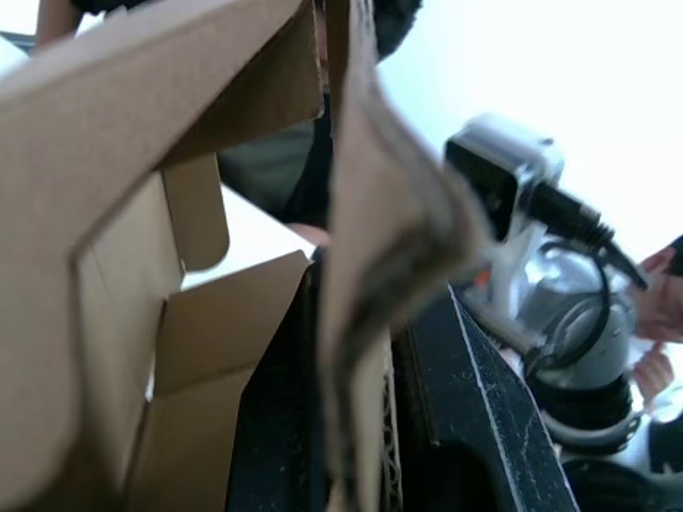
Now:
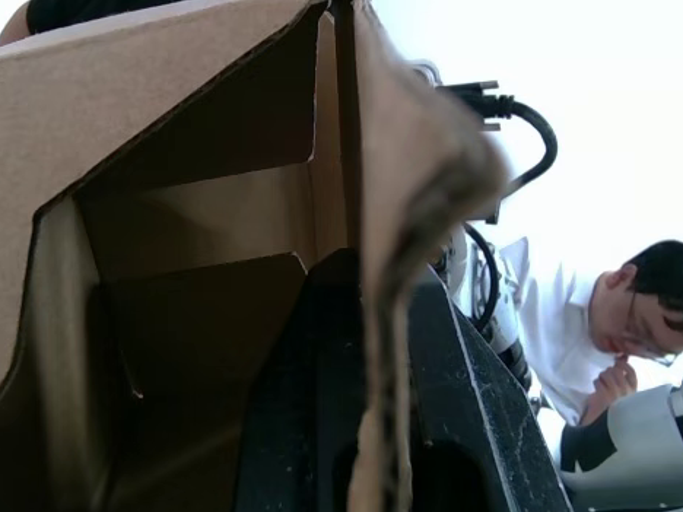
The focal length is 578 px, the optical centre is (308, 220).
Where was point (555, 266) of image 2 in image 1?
hidden
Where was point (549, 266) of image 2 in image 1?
hidden
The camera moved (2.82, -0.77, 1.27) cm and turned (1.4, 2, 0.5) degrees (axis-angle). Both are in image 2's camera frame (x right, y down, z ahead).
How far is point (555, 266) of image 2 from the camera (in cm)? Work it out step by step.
Same point in image 1: hidden, so can't triangulate
Depth ≈ 126.6 cm
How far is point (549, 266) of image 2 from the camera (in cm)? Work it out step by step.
Same point in image 1: hidden, so can't triangulate
Depth ≈ 127.8 cm
